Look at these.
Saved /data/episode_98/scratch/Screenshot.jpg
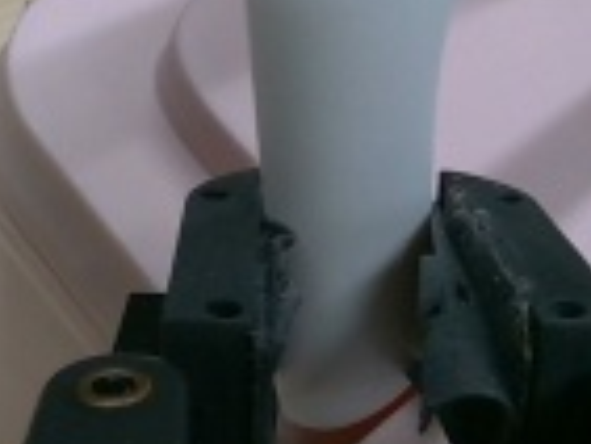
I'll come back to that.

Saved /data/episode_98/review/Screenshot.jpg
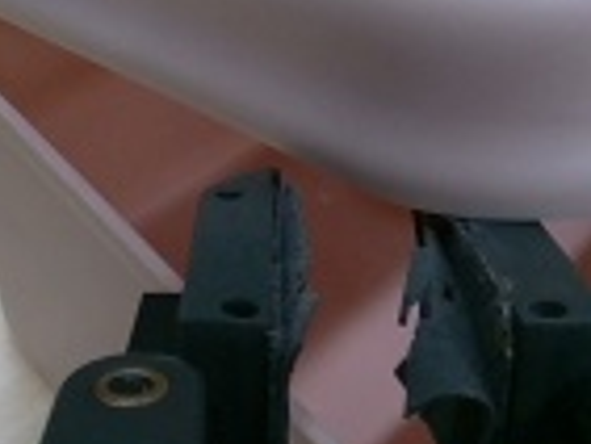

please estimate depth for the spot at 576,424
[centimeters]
around 7.8 cm

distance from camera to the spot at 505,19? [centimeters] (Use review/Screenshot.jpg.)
around 8.2 cm

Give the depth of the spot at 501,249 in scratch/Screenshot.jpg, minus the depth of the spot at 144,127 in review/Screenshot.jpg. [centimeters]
-19.7 cm

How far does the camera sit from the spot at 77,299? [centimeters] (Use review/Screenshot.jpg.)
around 20.1 cm

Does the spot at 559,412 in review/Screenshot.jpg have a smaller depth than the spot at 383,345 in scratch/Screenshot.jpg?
yes

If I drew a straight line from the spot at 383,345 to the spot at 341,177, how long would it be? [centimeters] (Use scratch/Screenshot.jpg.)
around 2.0 cm

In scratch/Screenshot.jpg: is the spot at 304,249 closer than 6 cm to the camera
no

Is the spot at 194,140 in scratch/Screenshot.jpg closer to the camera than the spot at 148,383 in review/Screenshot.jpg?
no

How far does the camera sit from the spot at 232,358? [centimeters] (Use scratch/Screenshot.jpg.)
around 7.8 cm

